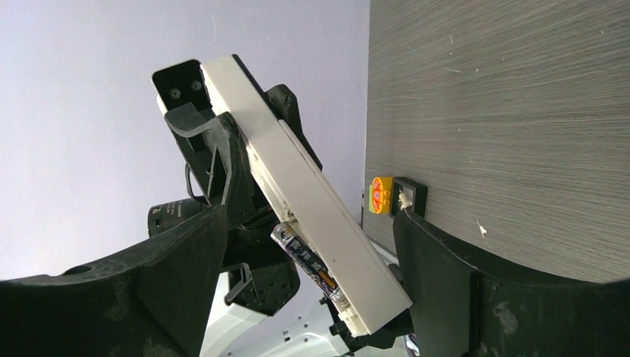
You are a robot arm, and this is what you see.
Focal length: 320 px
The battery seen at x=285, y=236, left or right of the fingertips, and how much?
11 millimeters left.
